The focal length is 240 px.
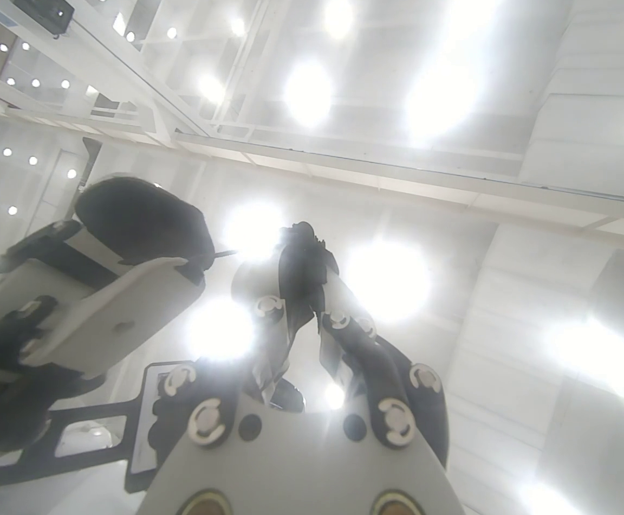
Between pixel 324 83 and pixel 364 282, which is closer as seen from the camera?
pixel 364 282

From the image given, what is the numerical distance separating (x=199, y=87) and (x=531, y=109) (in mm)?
9769

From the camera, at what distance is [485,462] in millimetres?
4932

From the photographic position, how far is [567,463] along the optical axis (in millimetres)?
4640

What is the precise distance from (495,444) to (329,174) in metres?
6.820

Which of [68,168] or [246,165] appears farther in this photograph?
[68,168]

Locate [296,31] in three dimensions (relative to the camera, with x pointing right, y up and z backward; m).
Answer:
(-0.509, 6.957, -7.382)

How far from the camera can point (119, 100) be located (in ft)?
22.085

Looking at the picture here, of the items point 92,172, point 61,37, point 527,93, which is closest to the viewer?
point 61,37

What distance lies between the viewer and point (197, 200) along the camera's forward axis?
7.933 meters

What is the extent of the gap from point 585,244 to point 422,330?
3.825 metres

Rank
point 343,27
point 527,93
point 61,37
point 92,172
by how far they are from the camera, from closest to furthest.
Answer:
point 61,37, point 527,93, point 343,27, point 92,172

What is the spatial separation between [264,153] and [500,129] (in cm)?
588.3

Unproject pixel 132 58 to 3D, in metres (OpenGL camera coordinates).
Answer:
(-4.591, 5.088, -6.045)

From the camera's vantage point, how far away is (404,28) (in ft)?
21.480

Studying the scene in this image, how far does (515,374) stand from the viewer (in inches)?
200.86

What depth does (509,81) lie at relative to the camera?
603.9 cm

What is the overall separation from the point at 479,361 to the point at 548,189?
3.746 m

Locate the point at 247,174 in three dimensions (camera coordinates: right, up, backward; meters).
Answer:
(-2.072, 2.621, -7.595)

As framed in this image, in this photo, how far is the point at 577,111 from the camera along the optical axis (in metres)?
5.424

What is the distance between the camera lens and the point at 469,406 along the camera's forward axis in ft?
16.998

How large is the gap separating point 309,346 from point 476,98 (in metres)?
7.462

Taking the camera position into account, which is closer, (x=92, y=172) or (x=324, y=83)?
(x=324, y=83)
